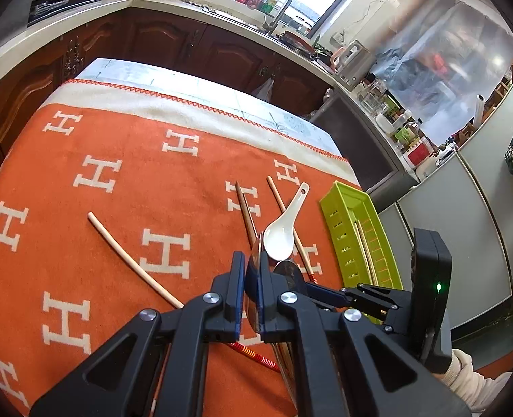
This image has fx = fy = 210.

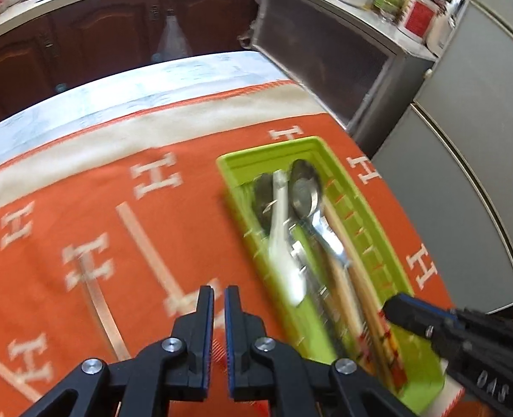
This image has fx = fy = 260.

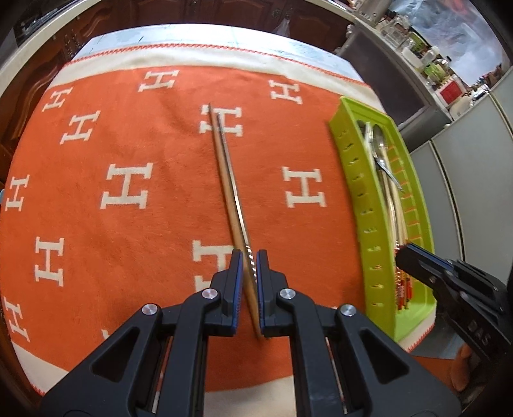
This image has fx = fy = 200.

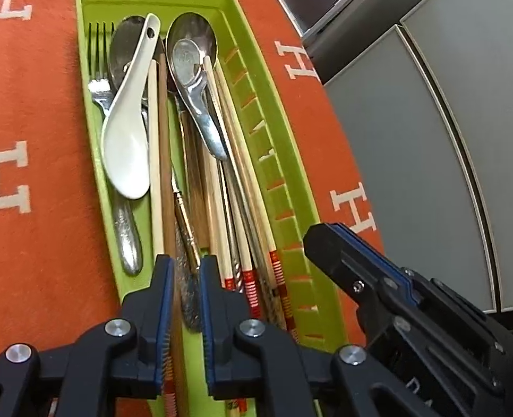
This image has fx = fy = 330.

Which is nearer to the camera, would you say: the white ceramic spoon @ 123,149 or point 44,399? Looking at the white ceramic spoon @ 123,149 and point 44,399, the camera sits closer to point 44,399.
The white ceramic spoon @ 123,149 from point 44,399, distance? Point 44,399 lies at a distance from the white ceramic spoon @ 123,149 of about 5.6 inches.
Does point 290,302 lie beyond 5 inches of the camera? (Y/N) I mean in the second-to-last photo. N
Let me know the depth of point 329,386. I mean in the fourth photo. Point 329,386 has a depth from the camera of 2.9 inches.
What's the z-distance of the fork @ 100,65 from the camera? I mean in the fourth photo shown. The distance between the lens and the fork @ 100,65 is 7.0 inches.
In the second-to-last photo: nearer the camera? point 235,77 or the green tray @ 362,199 In the comparison between point 235,77 and the green tray @ 362,199, the closer to the camera is the green tray @ 362,199.
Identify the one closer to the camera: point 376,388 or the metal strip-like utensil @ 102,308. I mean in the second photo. Comparing point 376,388 with the metal strip-like utensil @ 102,308, the nearer to the camera is point 376,388.
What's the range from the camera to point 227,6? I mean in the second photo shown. The camera sees point 227,6 at a depth of 30.0 inches.
